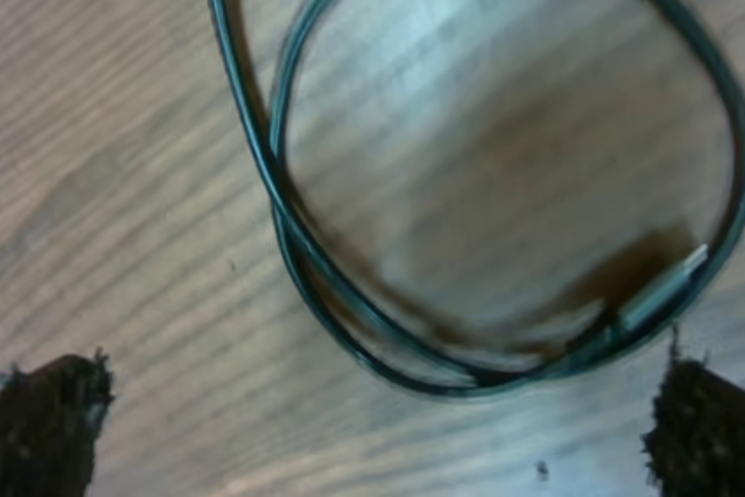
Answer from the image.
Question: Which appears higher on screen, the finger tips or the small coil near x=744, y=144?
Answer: The small coil near x=744, y=144.

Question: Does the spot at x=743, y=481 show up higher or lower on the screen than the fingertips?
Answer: Lower.

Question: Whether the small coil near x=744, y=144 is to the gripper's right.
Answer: Yes.

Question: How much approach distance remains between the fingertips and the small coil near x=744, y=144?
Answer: About 2.5 in.

